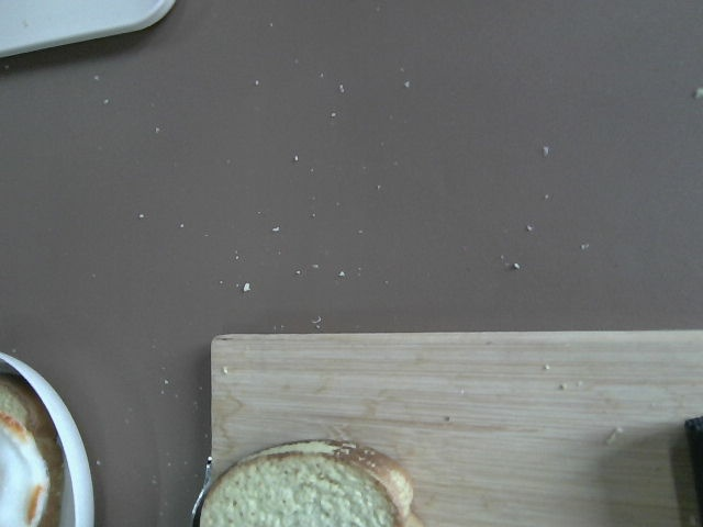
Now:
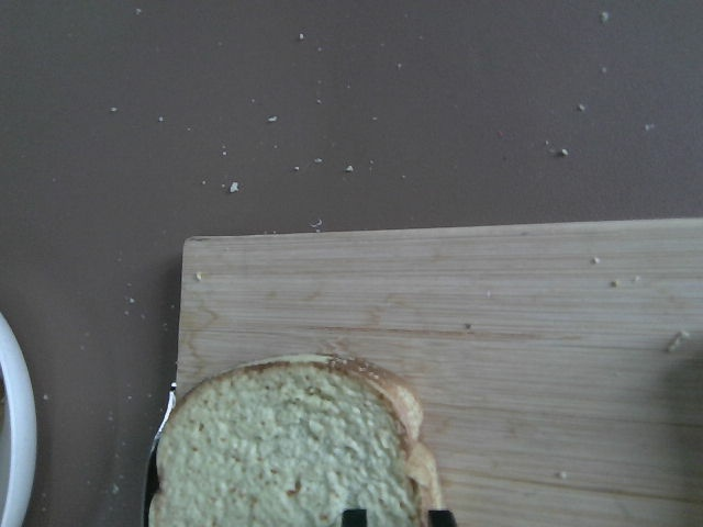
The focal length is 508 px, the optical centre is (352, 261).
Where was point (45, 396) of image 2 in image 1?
[98, 462]
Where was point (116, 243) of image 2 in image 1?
[151, 332]
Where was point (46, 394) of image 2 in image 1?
[98, 460]
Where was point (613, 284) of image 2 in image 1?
[561, 387]
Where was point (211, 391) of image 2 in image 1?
[241, 474]
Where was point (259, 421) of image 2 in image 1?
[281, 499]
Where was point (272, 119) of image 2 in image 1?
[276, 229]
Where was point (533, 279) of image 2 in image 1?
[498, 381]
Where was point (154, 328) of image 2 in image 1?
[188, 407]
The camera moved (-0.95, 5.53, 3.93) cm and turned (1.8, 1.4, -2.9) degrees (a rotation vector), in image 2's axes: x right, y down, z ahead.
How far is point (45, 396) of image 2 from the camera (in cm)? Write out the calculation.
Match in image 1: (98, 462)
Lens distortion: small
Without the rotation = (98, 462) rotated by (-1.8, -1.4, 2.9) degrees = (68, 470)
Disparity in y = 470 - 396 = 74 px
Pixels from centre = 470 - 261 = 209 px
Depth = (focal length * move down - pixels from centre * move ahead) / disparity = (508 * 5.53 - 209 * 3.93) / 74 = (2809.24 - 821.37) / 74 = 1987.87 / 74 = 26.9 cm
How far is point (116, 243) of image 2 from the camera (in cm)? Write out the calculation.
Match in image 1: (151, 332)
Lens distortion: small
Without the rotation = (151, 332) rotated by (-1.8, -1.4, 2.9) degrees = (132, 338)
Disparity in y = 338 - 243 = 95 px
Pixels from centre = 338 - 261 = 77 px
Depth = (focal length * move down - pixels from centre * move ahead) / disparity = (508 * 5.53 - 77 * 3.93) / 95 = (2809.24 - 302.61) / 95 = 2506.63 / 95 = 26.4 cm
